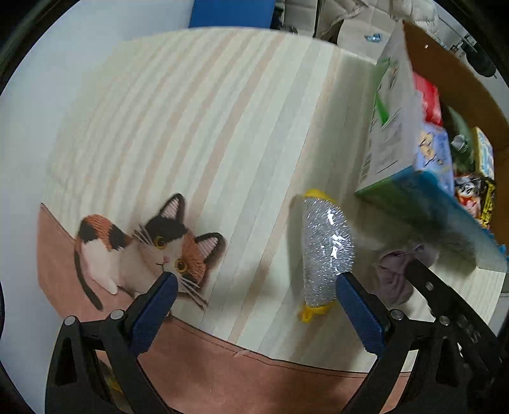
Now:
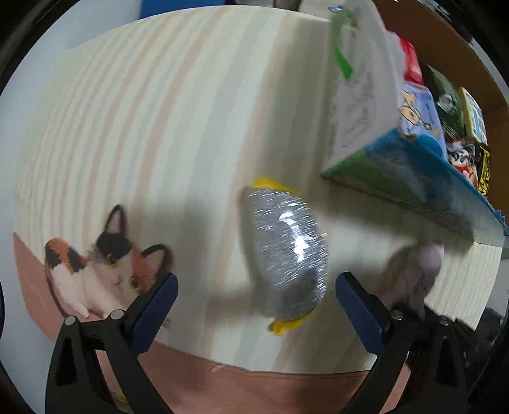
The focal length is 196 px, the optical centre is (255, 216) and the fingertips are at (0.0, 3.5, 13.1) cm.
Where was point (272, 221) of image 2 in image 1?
[318, 222]
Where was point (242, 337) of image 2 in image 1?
[272, 323]
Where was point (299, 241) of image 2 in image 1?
[336, 241]
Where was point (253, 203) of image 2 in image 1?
[305, 207]
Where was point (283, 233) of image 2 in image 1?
[325, 233]
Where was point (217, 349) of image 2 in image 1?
[246, 333]
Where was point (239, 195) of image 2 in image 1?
[290, 201]
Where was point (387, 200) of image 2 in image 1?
[404, 220]
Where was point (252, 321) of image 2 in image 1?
[284, 308]
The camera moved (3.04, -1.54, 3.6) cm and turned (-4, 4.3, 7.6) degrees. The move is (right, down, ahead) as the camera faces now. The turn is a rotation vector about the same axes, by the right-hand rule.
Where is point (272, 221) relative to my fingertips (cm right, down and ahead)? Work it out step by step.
Same point in image 1: (318, 222)
Lens distortion: too large to triangulate
Depth ≈ 13.6 cm
Right of the camera = (x - centre x) · depth / focal length = (272 - 255) · 13.6 / 196 = 1.2 cm
Down from the camera = (y - centre y) · depth / focal length = (221 - 216) · 13.6 / 196 = 0.3 cm
Offset = (right, down, depth) - fingertips = (1.2, 0.3, 13.6) - (0.0, 3.5, 13.1) = (1.2, -3.2, 0.5) cm
Would closing now pinch that exact spot? no
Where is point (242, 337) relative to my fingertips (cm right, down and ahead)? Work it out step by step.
Same point in image 1: (272, 323)
Lens distortion: too large to triangulate
Depth ≈ 16.1 cm
Right of the camera ≈ -1.2 cm
Down from the camera ≈ 11.5 cm
Offset = (right, down, depth) - fingertips = (-1.2, 11.5, 16.1) - (0.0, 3.5, 13.1) = (-1.2, 8.0, 3.0) cm
Would closing now pinch that exact spot? no
